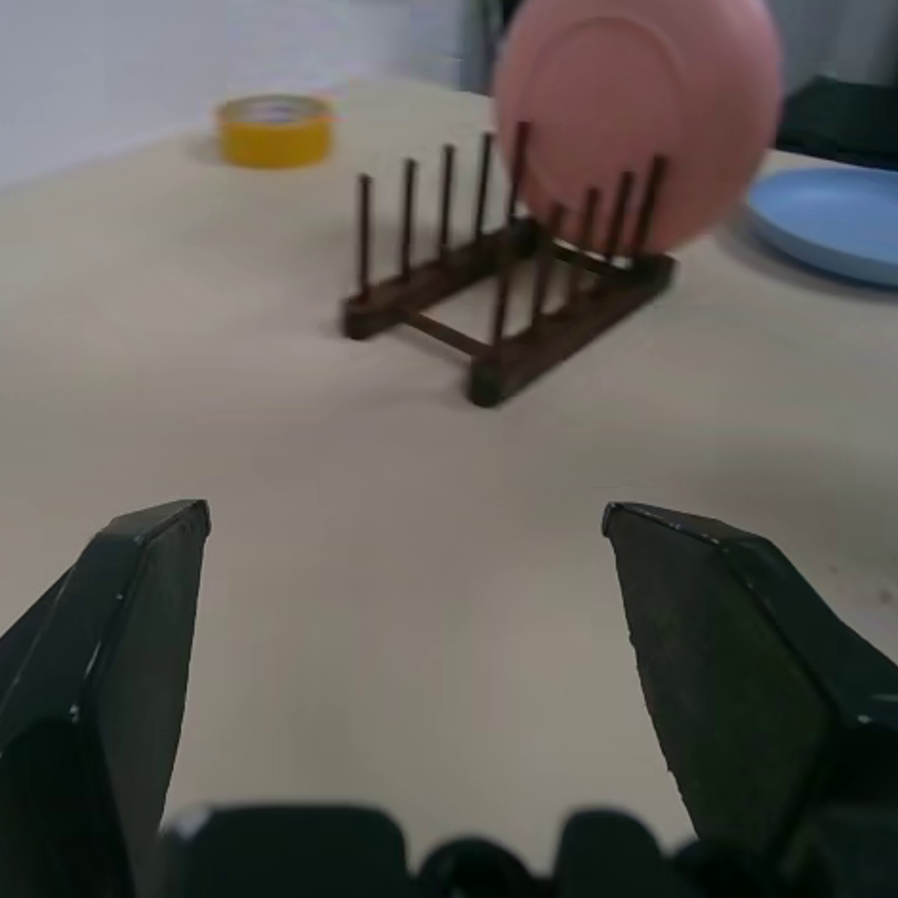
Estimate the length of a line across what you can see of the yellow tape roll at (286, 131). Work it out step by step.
True size ≈ 10.1 cm
Edges: (218, 131), (332, 131)
Size in the image = 332 - 218 = 114 px
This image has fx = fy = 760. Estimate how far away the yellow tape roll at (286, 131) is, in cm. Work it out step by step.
Depth = focal length * true size / size in the image = 760 * 10.1 / 114 = 67.3 cm
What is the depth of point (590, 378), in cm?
40.8
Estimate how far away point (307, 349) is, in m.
0.43
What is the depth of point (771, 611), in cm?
6.9
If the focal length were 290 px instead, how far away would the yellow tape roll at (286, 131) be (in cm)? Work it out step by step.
Depth = focal length * true size / size in the image = 290 * 10.1 / 114 = 25.7 cm
